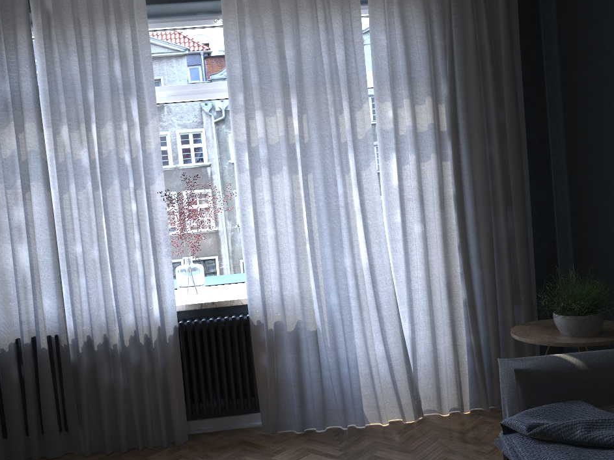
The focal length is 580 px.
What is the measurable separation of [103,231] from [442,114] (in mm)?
2156

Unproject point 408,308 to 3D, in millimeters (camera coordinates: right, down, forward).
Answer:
(634, 492, 3585)

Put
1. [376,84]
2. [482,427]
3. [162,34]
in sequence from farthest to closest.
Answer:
[162,34]
[376,84]
[482,427]

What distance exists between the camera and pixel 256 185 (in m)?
3.48

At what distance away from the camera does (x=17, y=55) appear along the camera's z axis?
3.46 meters

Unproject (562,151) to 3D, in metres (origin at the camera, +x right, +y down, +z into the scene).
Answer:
(1.62, -0.50, 3.66)

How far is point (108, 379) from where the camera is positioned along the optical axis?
350 centimetres

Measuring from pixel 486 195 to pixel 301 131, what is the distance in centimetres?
121

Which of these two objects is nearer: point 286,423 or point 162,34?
point 286,423

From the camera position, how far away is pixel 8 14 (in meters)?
3.40

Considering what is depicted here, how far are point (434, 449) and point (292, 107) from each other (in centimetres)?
212

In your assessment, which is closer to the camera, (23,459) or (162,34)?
(23,459)

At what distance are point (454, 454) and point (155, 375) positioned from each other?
177 centimetres

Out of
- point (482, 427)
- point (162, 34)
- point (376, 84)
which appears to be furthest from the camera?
point (162, 34)

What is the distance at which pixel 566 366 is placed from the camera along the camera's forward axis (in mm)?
2461

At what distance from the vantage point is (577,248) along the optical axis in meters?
3.57

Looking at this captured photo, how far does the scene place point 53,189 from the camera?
11.3 ft

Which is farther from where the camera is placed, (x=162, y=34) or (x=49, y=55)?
(x=162, y=34)

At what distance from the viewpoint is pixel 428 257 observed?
355 cm

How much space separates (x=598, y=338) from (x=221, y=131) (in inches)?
101

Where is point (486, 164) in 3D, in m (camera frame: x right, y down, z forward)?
(1.11, -0.40, 3.55)

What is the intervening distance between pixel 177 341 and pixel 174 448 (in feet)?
2.08

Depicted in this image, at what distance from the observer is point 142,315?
348 cm
